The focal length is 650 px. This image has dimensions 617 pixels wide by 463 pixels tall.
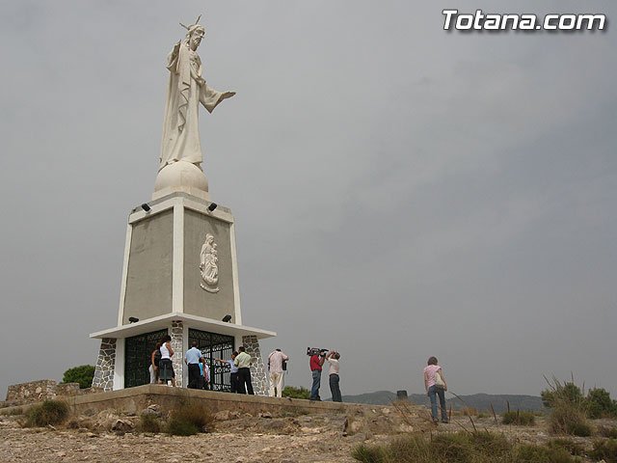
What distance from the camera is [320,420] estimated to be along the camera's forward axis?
12234mm

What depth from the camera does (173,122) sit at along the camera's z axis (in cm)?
2258

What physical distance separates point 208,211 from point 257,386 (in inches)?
221

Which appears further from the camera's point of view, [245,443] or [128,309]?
[128,309]

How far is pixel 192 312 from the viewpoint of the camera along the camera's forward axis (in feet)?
61.3

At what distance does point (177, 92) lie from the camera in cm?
2259

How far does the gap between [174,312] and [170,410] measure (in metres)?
6.34

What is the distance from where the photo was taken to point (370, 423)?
10.2 meters

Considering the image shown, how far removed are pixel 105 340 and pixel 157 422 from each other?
9.60m

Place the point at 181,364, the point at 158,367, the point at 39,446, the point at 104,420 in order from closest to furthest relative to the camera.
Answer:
the point at 39,446
the point at 104,420
the point at 158,367
the point at 181,364

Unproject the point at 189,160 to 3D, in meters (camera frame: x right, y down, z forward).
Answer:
(-3.95, -2.35, 21.62)

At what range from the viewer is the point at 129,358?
767 inches

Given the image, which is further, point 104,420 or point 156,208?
point 156,208

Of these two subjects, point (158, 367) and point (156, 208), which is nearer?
point (158, 367)

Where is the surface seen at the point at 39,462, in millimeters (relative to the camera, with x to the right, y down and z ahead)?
(-3349, 2870, 8109)

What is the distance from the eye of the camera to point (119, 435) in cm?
1023

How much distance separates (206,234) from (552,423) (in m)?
12.6

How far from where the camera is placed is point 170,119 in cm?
2269

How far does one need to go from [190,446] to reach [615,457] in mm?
5670

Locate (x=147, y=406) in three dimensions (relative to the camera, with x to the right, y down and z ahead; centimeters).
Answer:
(-289, 315, 1174)

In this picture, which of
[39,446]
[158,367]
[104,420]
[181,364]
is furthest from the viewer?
[181,364]

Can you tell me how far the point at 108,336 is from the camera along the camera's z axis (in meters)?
19.5

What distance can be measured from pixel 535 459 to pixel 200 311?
41.9 feet
